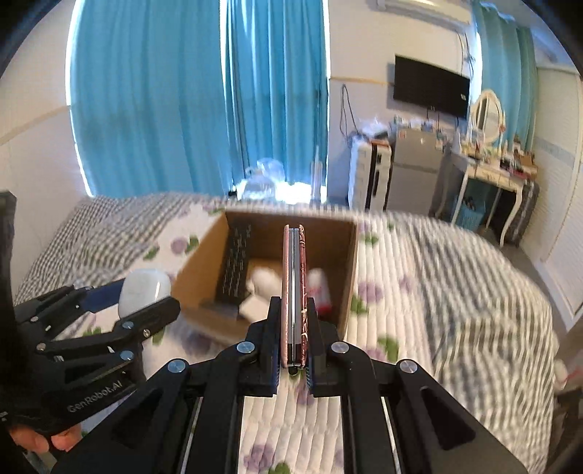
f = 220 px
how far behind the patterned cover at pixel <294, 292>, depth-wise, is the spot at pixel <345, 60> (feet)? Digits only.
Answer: 4.3
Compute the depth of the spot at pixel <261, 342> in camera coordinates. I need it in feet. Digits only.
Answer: 0.3
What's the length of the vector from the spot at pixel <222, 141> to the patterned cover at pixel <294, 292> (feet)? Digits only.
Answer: 7.0
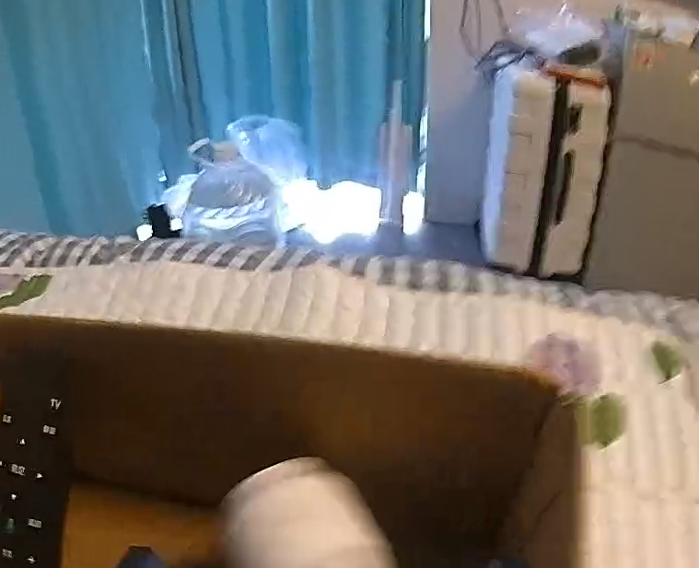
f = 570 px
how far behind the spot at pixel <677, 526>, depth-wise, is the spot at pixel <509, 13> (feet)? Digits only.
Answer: 4.7
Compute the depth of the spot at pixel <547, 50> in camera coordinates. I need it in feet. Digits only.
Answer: 4.5
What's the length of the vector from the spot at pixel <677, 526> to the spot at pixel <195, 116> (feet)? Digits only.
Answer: 6.9
